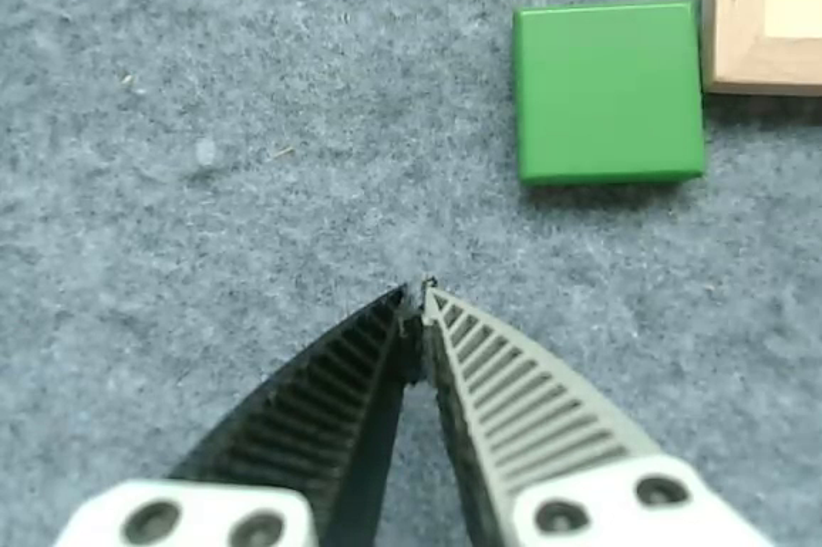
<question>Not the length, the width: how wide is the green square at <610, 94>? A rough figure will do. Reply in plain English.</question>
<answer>To grasp the green square at <610, 94>, the gripper must open about 4 centimetres.</answer>
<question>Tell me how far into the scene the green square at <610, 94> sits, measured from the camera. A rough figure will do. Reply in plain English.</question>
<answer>From the viewpoint of this photo, the green square at <610, 94> is 12 centimetres away.</answer>
